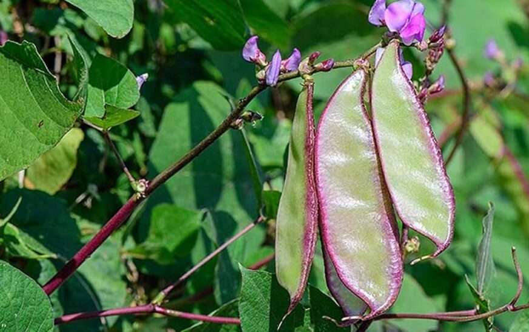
dist pixel (237, 38) to the flower cluster seen at (273, 65) - 15 centimeters
camera range to the pod with purple rim seen at (355, 203) - 45 centimeters
dist the purple stem seen at (166, 176) to the pod with purple rim seen at (355, 203) - 7 centimeters
the purple stem seen at (166, 176) distance from viewpoint - 48 centimeters
the purple petal seen at (273, 69) depth estimate - 45 centimeters
the purple petal seen at (273, 69)–pixel (412, 146) distance - 6 centimeters
closer: the flower cluster seen at (273, 65) or pixel (183, 142) - the flower cluster seen at (273, 65)
distance camera to pixel (237, 38) - 60 centimeters
